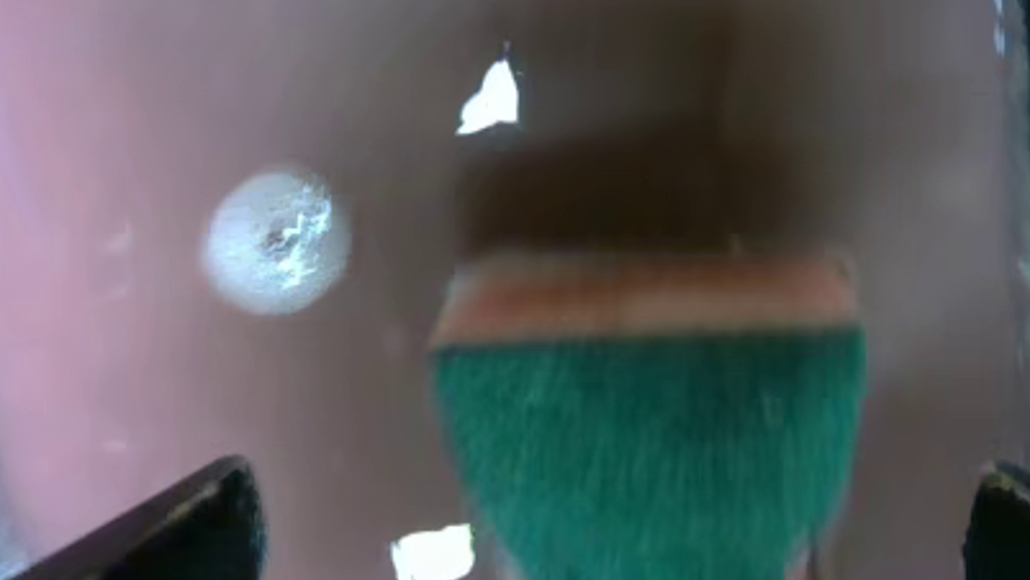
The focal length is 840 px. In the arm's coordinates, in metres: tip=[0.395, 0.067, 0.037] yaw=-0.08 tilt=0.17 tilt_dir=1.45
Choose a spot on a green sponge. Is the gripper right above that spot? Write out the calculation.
Green sponge: at (651, 447)
Spot straight below the gripper: (609, 469)
Error right in the picture ≈ 0.005 m
Error up in the picture ≈ 0.002 m
Picture right, in the arm's axes = (cos(yaw), sin(yaw)) = (cos(-0.08), sin(-0.08)) = (0.997, -0.080)
Picture up, in the arm's axes = (-sin(yaw), cos(yaw)) = (0.080, 0.997)
Move = error right × picture right + error up × picture up = 0.005 × (0.997, -0.080) + 0.002 × (0.080, 0.997) = (0.005, 0.002) m
Target = tip + move = (0.395, 0.067) + (0.005, 0.002) = (0.400, 0.069) m
Distance to move = √(0.005² + 0.002²) = 0.005 m
Lined up (within 0.02 m)? 0.005 < 0.02, so yes
